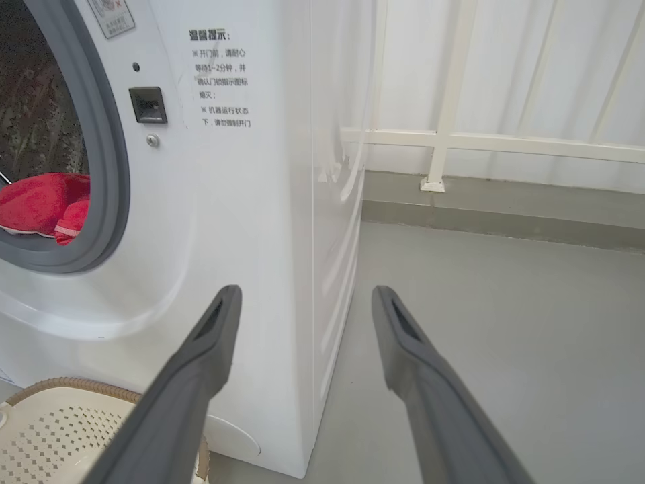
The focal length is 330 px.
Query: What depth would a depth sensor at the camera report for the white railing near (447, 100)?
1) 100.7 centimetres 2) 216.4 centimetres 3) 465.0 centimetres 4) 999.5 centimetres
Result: 1) 100.7 centimetres
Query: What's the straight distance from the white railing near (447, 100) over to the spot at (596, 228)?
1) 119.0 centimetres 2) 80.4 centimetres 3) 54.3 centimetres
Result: 3) 54.3 centimetres
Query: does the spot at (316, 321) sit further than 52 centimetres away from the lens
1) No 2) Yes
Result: 1) No
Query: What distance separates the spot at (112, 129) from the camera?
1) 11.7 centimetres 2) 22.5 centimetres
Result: 2) 22.5 centimetres
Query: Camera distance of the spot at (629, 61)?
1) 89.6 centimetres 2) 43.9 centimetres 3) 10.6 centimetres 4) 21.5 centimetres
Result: 1) 89.6 centimetres
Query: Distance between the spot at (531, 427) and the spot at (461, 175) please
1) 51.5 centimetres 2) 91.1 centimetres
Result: 2) 91.1 centimetres
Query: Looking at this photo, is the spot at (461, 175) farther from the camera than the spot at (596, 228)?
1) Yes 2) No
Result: 1) Yes
